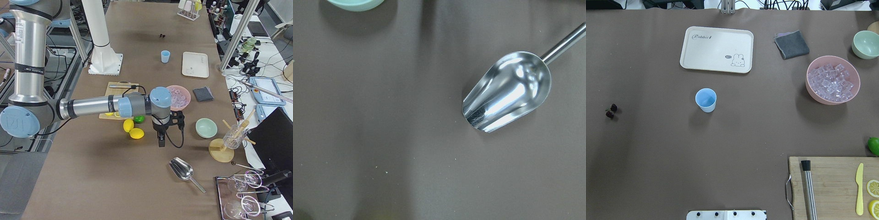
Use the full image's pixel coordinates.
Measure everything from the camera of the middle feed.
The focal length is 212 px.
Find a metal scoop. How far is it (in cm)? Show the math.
Position in the image: (508, 91)
Edges: (515, 52), (543, 102)
Size in the image = sqrt((543 - 515)^2 + (102 - 52)^2) = 57 px
Real size: about 9.1 cm
Depth = focal length * real size / size in the image = 212 * 9.1 / 57 = 33.8 cm
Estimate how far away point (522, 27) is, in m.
0.379
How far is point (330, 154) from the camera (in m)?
0.351
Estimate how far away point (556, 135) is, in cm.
37.0
